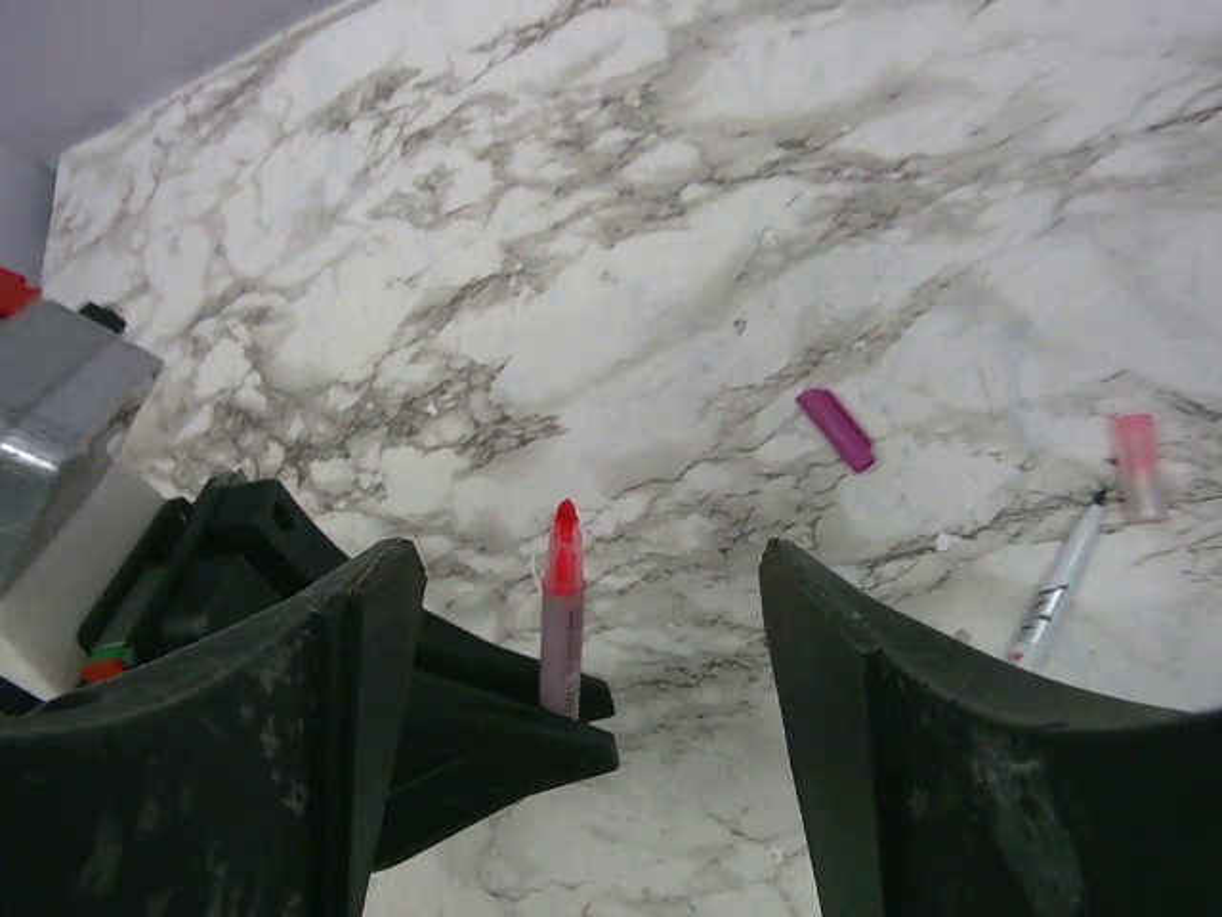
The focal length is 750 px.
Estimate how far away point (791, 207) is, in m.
0.355
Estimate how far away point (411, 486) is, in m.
0.431
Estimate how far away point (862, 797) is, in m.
0.087
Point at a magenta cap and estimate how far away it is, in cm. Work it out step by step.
Pixel: (821, 405)
Edge pixels: (808, 390), (870, 465)
Apparent size = sqrt((870 - 808)^2 + (465 - 390)^2) = 97 px
Actual size: about 4.2 cm
Distance from the camera = focal length * actual size / apparent size = 750 * 4.2 / 97 = 32.5 cm
